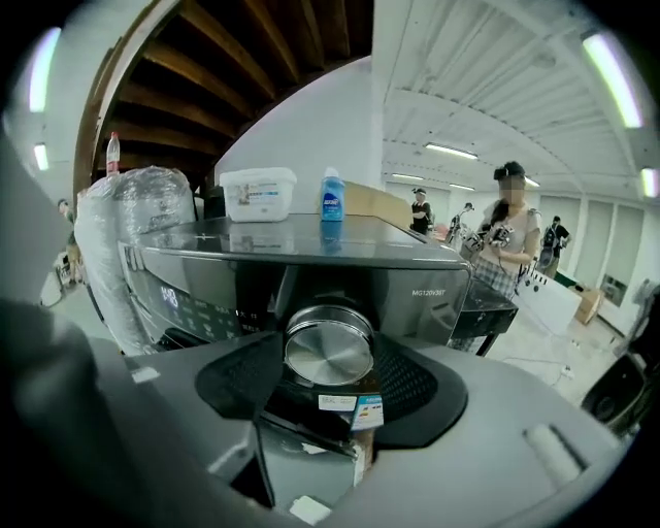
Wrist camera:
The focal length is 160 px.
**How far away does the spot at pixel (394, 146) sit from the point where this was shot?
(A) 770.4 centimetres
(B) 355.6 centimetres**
B

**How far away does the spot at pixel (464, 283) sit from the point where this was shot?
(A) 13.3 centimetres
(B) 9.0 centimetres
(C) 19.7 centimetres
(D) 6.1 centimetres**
B

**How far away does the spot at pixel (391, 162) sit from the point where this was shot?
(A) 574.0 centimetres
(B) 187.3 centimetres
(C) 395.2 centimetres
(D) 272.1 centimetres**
C

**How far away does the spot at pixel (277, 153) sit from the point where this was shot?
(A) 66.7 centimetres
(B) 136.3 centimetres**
B

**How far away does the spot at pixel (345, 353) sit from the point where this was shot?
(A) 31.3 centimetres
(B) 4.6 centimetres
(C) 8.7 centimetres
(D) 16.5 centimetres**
C

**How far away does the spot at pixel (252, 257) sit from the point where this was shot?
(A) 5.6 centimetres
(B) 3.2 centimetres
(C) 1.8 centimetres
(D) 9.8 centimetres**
D

